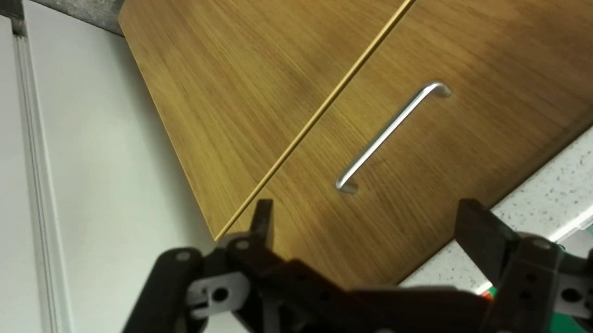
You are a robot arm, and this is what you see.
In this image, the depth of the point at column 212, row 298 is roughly 0.114 meters.
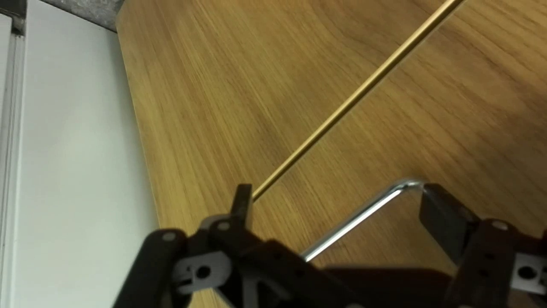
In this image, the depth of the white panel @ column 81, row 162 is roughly 0.454 meters.
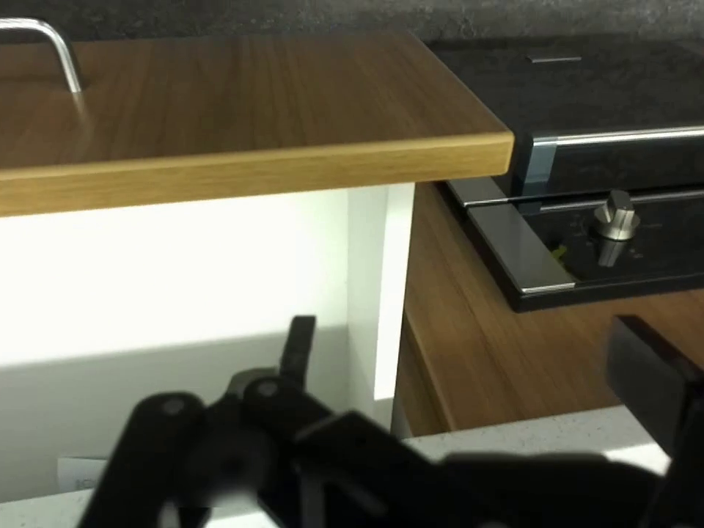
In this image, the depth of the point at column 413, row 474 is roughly 0.083 meters.
